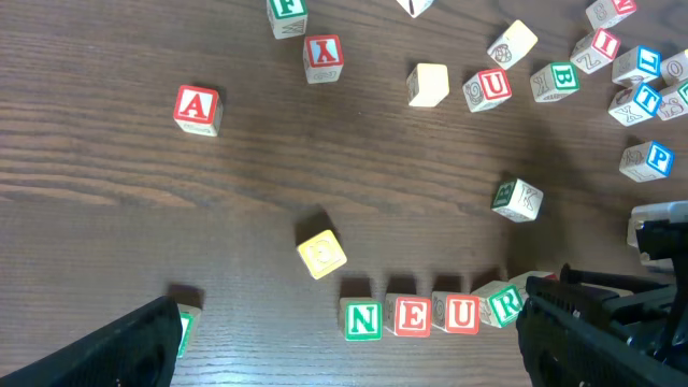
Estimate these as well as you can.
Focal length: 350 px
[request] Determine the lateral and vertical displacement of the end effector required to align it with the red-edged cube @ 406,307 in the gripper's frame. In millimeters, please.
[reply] Right 50 millimeters / down 137 millimeters
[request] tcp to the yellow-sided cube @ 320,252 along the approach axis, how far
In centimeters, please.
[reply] 15.9 centimeters
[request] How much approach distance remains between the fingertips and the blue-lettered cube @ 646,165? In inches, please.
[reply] 10.4 inches
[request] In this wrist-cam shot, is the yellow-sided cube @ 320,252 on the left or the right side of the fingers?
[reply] Left
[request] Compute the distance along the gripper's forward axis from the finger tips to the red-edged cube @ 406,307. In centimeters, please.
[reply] 14.4 centimeters
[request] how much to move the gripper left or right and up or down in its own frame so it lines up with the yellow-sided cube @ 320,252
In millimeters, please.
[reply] Left 20 millimeters / down 92 millimeters
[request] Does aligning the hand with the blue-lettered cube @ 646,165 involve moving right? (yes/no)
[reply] Yes
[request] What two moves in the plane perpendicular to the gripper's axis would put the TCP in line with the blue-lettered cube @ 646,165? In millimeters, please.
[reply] Right 310 millimeters / down 58 millimeters
